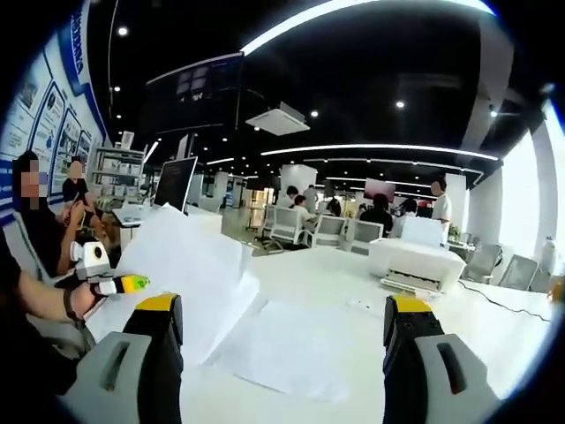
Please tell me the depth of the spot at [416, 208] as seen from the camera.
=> 2.11 meters
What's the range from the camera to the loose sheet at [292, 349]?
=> 0.27 meters
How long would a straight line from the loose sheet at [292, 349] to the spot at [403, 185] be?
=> 6.04 meters
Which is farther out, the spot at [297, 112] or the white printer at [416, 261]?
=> The spot at [297, 112]
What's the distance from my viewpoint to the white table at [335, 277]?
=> 0.66 meters
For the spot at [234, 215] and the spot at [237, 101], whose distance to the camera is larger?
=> The spot at [234, 215]
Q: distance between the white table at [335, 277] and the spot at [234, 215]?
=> 4.64 meters
